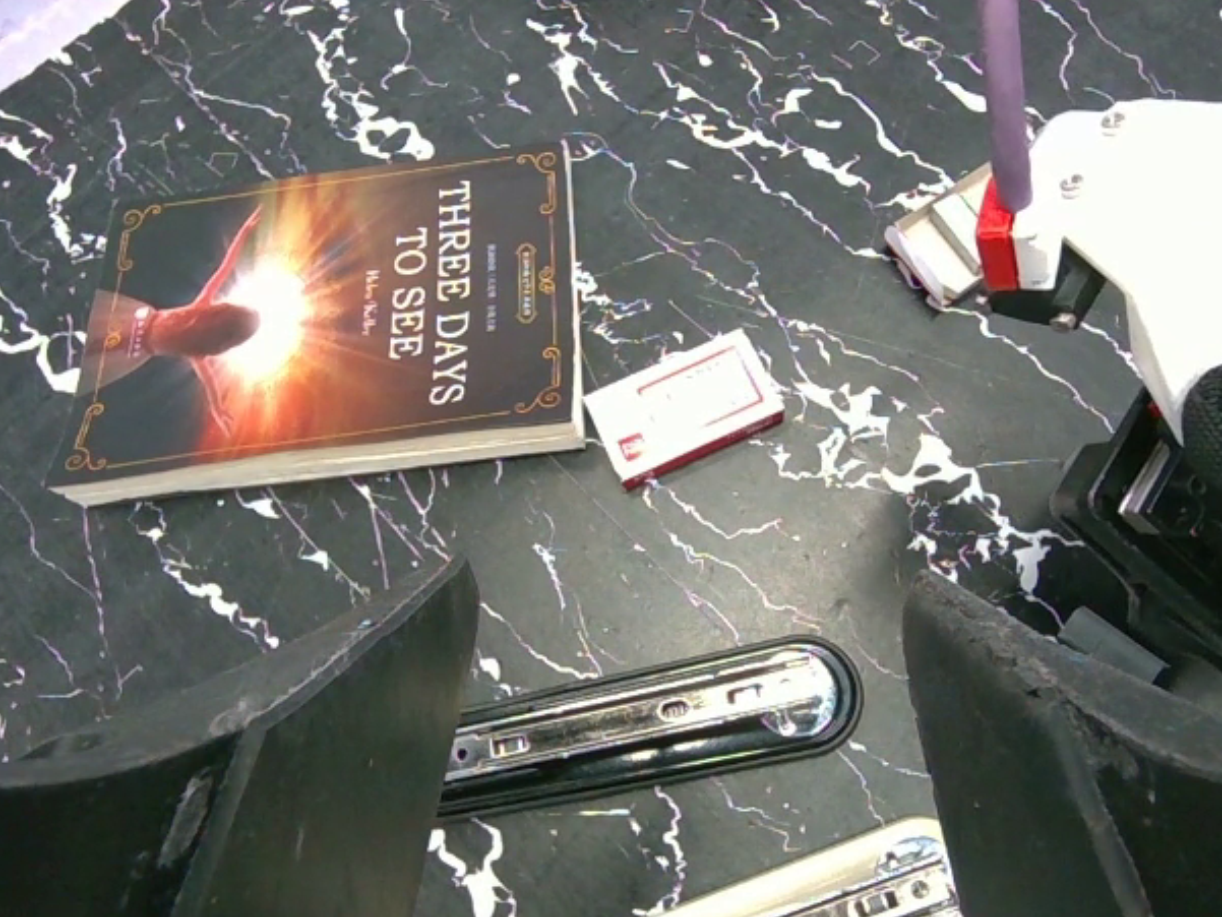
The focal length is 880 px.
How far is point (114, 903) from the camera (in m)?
0.060
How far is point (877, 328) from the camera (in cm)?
35.4
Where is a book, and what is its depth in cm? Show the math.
Pixel: (332, 336)
Edge pixels: (83, 352), (574, 295)
Size in the image = √((574 − 83)² + (352 − 295)²) = 494 px
Actual size ≈ 20.8 cm
Depth = focal length × actual size / size in the image = 880 × 20.8 / 494 = 37.1 cm
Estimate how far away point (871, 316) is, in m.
0.356
